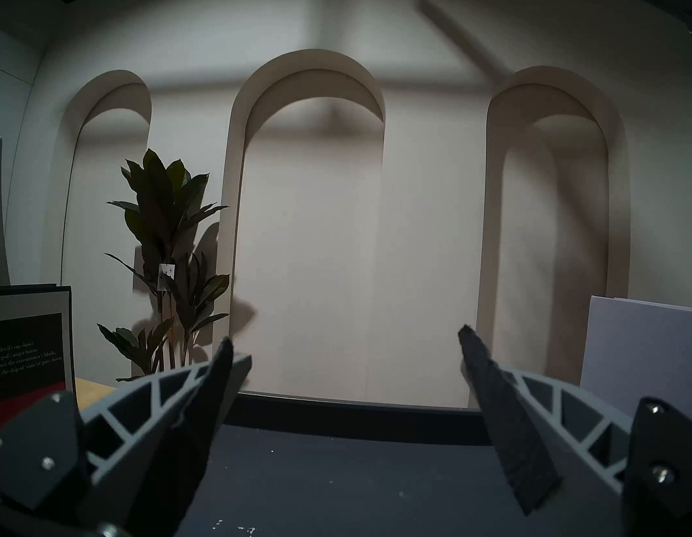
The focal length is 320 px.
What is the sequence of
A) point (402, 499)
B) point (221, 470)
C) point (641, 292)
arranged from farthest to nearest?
point (641, 292)
point (221, 470)
point (402, 499)

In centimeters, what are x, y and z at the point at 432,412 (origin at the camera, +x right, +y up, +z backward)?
(12.3, -20.5, -43.2)

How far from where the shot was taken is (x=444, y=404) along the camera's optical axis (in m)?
1.446

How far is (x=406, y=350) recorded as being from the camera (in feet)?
4.820

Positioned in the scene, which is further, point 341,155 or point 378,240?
point 341,155

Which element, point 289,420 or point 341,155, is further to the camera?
point 341,155

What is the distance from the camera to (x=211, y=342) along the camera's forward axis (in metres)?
1.577

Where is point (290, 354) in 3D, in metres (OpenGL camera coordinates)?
(-0.305, -0.477, -1.725)

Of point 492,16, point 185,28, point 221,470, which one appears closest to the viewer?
point 221,470

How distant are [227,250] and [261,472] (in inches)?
57.68

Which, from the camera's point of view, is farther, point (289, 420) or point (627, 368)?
point (289, 420)

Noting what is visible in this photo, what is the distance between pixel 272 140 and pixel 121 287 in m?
1.263

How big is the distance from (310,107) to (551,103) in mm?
1373

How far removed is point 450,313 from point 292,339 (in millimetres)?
847

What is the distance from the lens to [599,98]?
4.687 ft

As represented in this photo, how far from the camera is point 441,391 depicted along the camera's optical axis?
1.449 m

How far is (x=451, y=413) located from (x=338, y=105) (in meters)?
1.715

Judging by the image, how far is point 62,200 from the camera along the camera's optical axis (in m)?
1.835

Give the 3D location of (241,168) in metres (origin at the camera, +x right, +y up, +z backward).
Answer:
(-0.589, 0.564, -1.755)

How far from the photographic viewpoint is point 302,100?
1.739 m

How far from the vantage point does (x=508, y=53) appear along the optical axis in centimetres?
144.1

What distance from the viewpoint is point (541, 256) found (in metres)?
1.594

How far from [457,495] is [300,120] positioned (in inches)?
71.97
